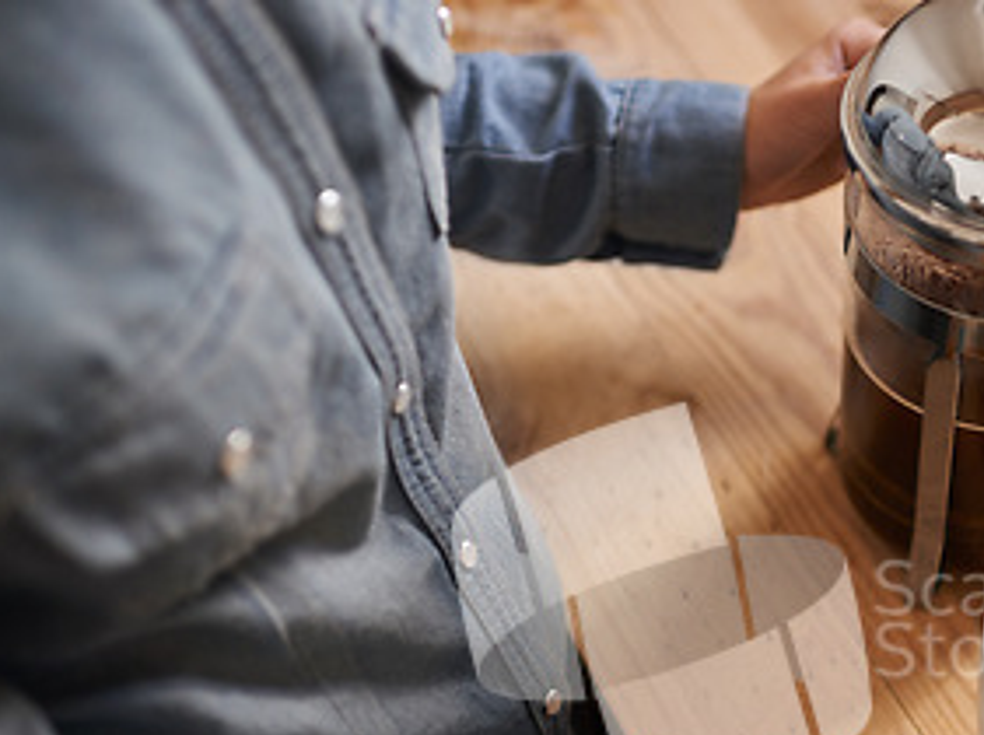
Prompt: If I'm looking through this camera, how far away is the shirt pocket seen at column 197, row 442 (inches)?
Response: 26.2 inches

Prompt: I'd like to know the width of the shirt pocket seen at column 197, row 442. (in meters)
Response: 0.120 meters

